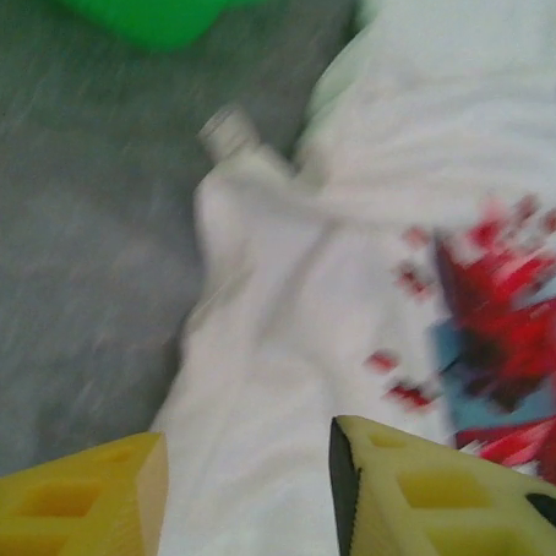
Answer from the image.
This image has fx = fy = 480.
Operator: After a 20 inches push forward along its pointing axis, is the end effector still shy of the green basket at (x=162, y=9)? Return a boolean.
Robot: False
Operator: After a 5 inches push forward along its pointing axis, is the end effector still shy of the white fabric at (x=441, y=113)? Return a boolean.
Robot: True
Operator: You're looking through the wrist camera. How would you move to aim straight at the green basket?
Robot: 1.6 inches to the left / 3.2 inches up.
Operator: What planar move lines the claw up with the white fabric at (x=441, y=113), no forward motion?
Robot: 5.3 inches to the right / 0.8 inches up.
